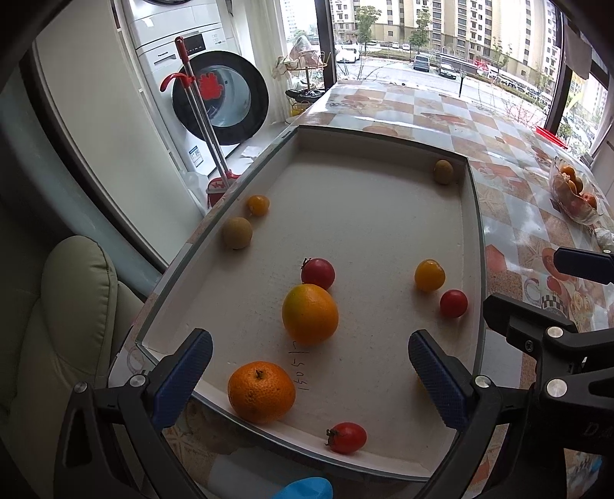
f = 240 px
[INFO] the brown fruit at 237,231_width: 2.6 cm
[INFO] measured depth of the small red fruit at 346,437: 10.1 cm
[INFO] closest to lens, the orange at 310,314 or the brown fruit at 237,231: the orange
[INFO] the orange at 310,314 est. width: 3.2 cm
